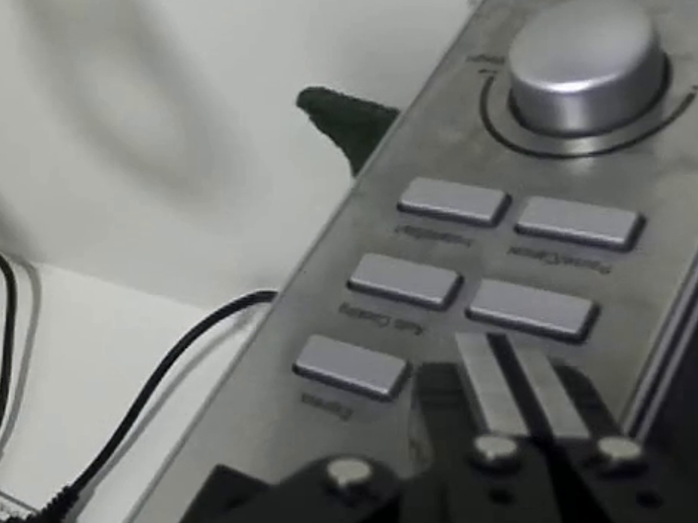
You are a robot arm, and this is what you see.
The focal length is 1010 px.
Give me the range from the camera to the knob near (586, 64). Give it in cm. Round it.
21 cm
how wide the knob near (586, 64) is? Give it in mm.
30 mm
